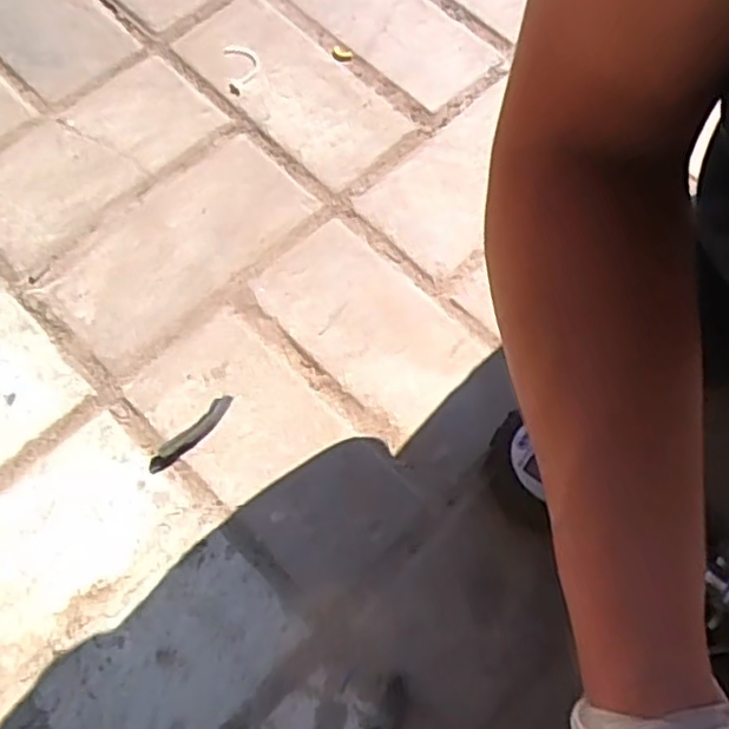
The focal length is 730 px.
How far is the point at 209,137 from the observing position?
523mm

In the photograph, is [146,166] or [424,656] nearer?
[424,656]

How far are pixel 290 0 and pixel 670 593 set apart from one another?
50.2 cm

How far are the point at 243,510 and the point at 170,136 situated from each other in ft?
0.89

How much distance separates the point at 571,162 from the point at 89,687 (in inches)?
13.91

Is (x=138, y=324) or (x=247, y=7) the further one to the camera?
(x=247, y=7)

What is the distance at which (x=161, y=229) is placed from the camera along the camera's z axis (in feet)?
1.62

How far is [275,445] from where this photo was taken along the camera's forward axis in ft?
1.47

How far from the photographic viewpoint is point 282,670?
405 millimetres

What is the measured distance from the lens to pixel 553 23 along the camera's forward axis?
0.28 meters

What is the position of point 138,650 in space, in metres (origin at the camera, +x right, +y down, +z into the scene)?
(-0.122, 0.155, 0.400)

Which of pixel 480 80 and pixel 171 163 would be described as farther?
pixel 480 80

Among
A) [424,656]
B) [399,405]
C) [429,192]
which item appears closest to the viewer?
[424,656]

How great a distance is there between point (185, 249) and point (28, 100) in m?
0.17

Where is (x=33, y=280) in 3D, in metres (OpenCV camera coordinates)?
(-0.219, -0.056, 0.477)

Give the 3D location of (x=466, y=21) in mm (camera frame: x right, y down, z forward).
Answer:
(81, -272, 577)

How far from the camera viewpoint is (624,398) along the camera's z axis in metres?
0.29

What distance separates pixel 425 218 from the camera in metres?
0.51

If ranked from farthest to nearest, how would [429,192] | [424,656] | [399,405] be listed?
[429,192] → [399,405] → [424,656]

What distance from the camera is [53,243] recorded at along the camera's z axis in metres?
0.49

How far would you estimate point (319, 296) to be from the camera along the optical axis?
487 millimetres

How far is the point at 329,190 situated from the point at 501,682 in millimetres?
331

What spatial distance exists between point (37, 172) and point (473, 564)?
1.276 feet
